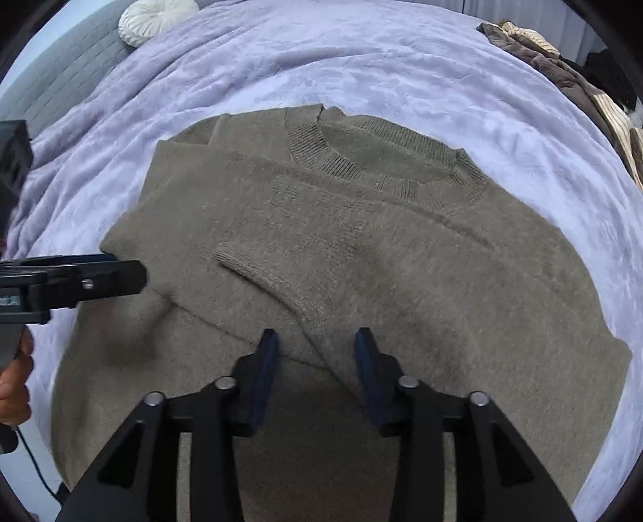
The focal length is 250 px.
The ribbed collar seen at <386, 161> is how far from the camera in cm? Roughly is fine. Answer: 18
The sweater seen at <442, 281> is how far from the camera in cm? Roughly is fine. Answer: 15
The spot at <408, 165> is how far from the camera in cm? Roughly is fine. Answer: 18
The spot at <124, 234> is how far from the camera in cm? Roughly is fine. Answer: 19
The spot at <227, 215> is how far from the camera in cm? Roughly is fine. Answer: 18
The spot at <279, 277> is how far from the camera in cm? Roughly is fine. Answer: 16
